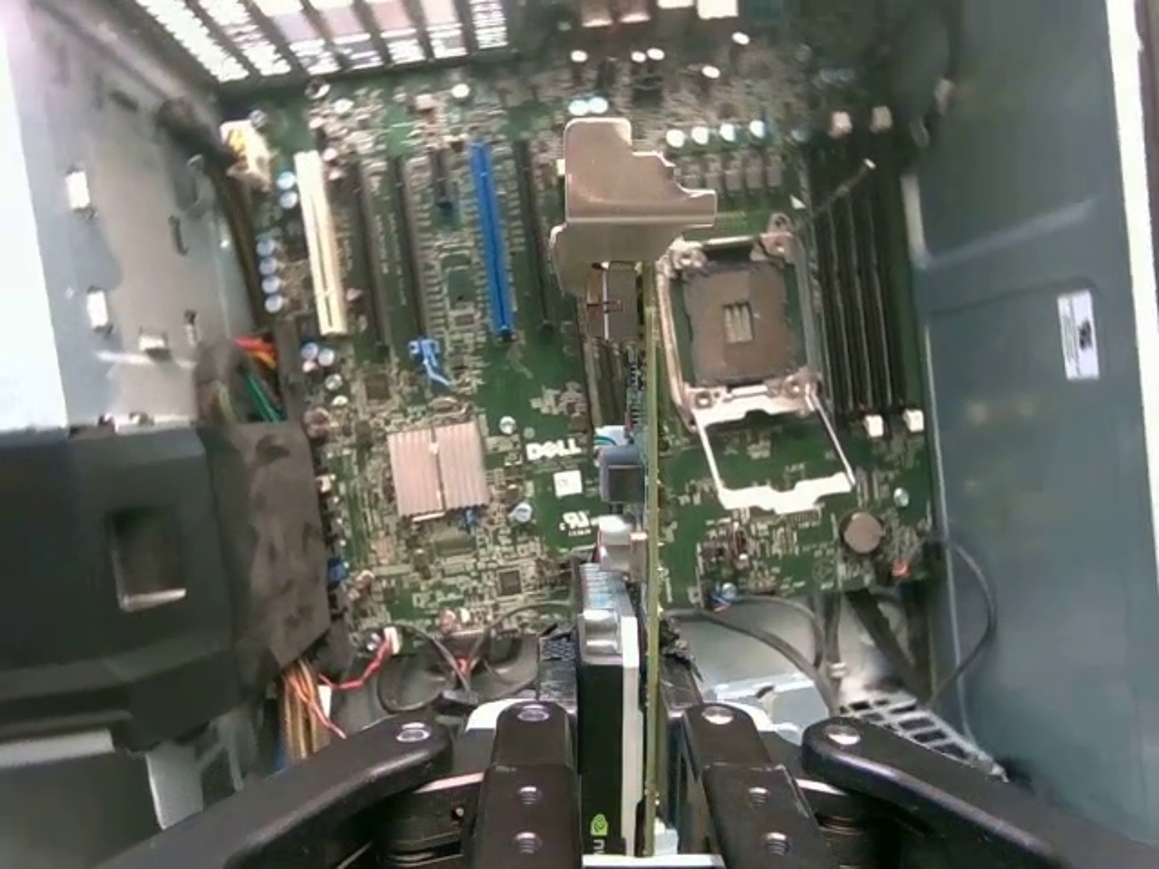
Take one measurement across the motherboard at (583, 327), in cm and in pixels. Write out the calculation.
Real span ≈ 30.8 cm
Opposite edges: (291, 360), (908, 292)
Apparent span = sqrt((908 - 291)^2 + (360 - 292)^2) = 621 px
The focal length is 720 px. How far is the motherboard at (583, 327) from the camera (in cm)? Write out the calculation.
Distance from the camera = focal length * real span / apparent span = 720 * 30.8 / 621 = 35.7 cm
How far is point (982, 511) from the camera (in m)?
0.324
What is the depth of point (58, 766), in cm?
22.2
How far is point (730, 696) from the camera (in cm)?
28.1
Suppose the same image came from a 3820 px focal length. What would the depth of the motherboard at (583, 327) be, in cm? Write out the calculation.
Distance from the camera = focal length * real span / apparent span = 3820 * 30.8 / 621 = 189.5 cm
